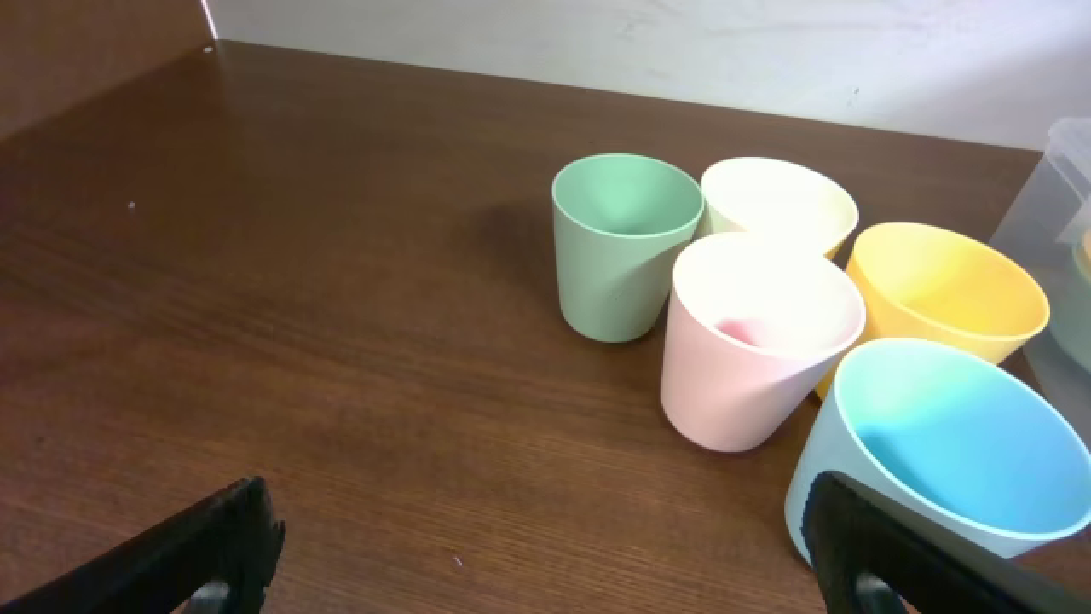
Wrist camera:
If you crop this photo from the top edge downward, is the soft pink plastic cup near column 767, row 314 the last of the two to be cut away, compared with the round blue plastic cup near column 938, row 428?
Options: no | yes
no
To reach the soft pink plastic cup near column 767, row 314 starting at the round blue plastic cup near column 938, row 428, which would be the wrong way to move in the image, left or right?
Options: right | left
right
To centre the round blue plastic cup near column 938, row 428, which direction would be productive to pan, left or right?
Options: left | right
right
After flipping this image so top swaps with bottom, is the soft pink plastic cup near column 767, row 314 on the left or right?
Options: right | left
right
